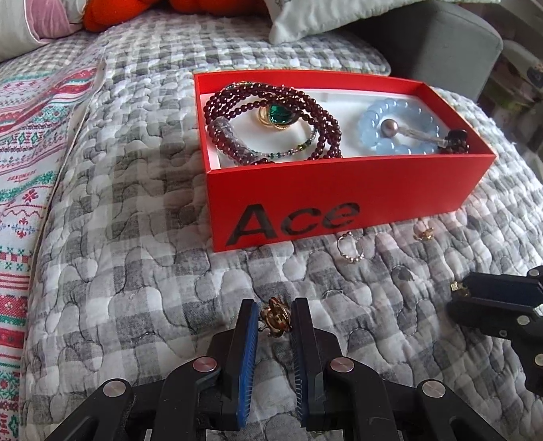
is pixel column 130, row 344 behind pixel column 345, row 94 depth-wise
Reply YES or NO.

NO

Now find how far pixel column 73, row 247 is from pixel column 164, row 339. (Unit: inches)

3.3

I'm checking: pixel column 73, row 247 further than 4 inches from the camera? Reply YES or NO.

YES

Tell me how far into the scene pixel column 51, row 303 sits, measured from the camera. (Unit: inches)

5.0

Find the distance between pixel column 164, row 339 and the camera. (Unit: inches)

4.7

